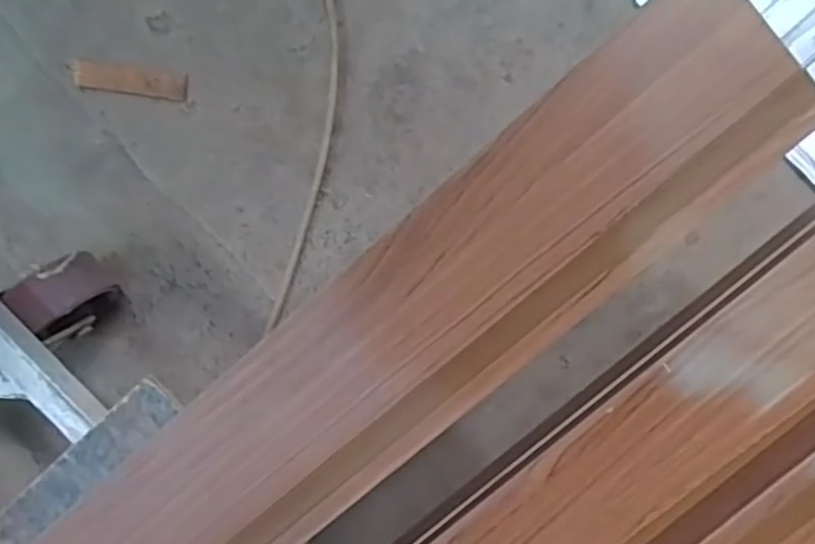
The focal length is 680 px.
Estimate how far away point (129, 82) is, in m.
0.741
